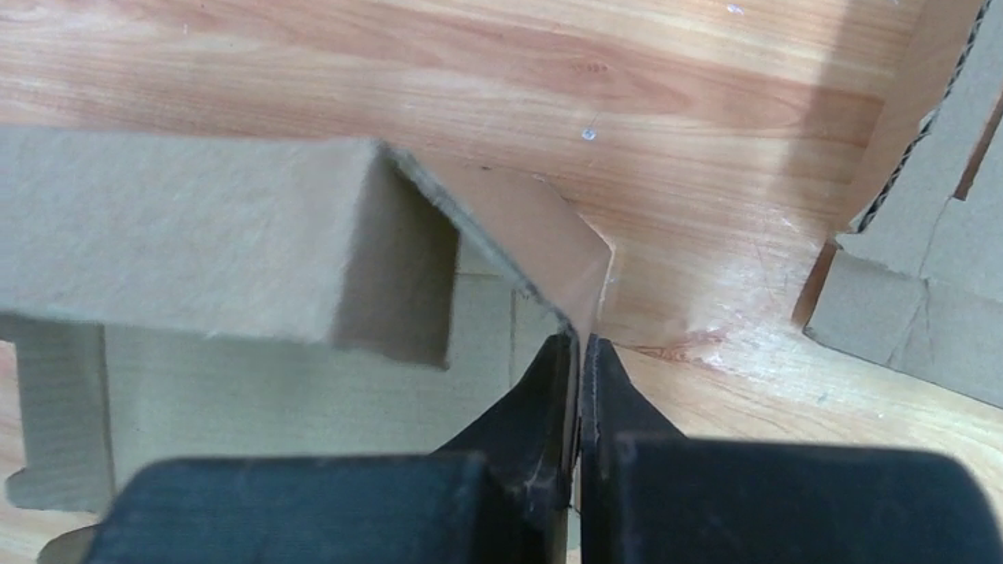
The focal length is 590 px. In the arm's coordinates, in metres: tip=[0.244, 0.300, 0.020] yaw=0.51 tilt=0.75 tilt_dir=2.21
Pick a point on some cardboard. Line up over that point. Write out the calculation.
Cardboard: pixel (992, 295)
Going straight down, the gripper lands at: (554, 351)
Gap right in the image ≈ 0.107 m
Gap up in the image ≈ 0.017 m
Image right, in the arm's axes = (cos(yaw), sin(yaw)) = (cos(0.51), sin(0.51)) = (0.873, 0.488)
Image up, in the arm's axes = (-sin(yaw), cos(yaw)) = (-0.488, 0.873)
Move = gap right × image right + gap up × image up = 0.107 × (0.873, 0.488) + 0.017 × (-0.488, 0.873) = (0.085, 0.067) m
New position = tip + move = (0.244, 0.300) + (0.085, 0.067) = (0.329, 0.367) m
Distance to move = √(0.085² + 0.067²) = 0.108 m
Lined up already (within 0.02 m)? 0.108 ≥ 0.02, so no
